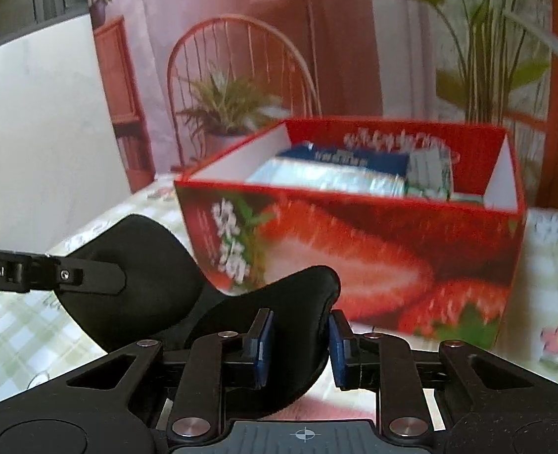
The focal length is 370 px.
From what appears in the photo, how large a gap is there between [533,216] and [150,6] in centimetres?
89.2

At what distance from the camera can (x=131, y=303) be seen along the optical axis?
23.1 cm

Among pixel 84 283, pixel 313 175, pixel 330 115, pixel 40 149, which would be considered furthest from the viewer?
pixel 40 149

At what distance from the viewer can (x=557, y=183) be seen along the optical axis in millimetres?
469

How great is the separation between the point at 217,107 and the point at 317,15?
0.296 m

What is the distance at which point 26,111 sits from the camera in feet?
3.206

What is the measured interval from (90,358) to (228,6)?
63.4 centimetres

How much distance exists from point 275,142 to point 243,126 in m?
0.262

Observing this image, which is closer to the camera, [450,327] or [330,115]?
[450,327]

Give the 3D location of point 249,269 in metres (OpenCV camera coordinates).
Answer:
(-0.029, 0.041, 0.354)

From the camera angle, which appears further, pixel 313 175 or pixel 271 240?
pixel 313 175

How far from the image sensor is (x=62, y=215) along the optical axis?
1.158 m

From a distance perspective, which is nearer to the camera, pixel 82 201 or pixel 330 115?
pixel 330 115

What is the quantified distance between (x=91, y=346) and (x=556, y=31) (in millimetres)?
721

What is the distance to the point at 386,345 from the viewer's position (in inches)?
3.60

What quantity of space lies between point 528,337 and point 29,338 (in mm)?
531

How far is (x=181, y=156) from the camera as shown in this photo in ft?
3.013

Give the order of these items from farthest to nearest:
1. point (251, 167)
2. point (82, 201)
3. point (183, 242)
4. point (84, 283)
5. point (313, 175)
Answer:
point (82, 201) → point (183, 242) → point (251, 167) → point (313, 175) → point (84, 283)

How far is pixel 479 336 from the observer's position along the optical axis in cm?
26.0

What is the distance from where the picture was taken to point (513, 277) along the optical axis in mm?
221

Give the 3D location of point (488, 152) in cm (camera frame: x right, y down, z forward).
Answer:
(24.8, -9.0, 38.5)

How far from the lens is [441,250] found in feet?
0.793

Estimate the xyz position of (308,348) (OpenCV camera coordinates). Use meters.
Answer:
(0.010, 0.043, 0.127)
